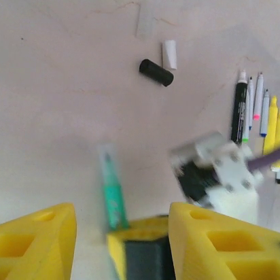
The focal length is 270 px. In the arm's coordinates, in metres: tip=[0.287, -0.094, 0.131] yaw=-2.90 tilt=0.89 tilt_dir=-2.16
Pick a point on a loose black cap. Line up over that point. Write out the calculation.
Loose black cap: pixel (157, 73)
Where the gripper would land: (6, 182)
Error right in the image ≈ 0.140 m
Error up in the image ≈ 0.095 m
Image right, in the arm's axes = (cos(yaw), sin(yaw)) = (cos(-2.90), sin(-2.90)) = (-0.971, -0.239)
Image up, in the arm's axes = (-sin(yaw), cos(yaw)) = (0.239, -0.971)
Move = error right × image right + error up × image up = 0.140 × (-0.971, -0.239) + 0.095 × (0.239, -0.971) = (-0.113, -0.126) m
Target = tip + move = (0.287, -0.094) + (-0.113, -0.126) = (0.174, -0.220) m
Length of the move = √((-0.113)² + (-0.126)²) = 0.169 m
Lined up before the move (within 0.02 m)? 0.169 ≥ 0.02, so no
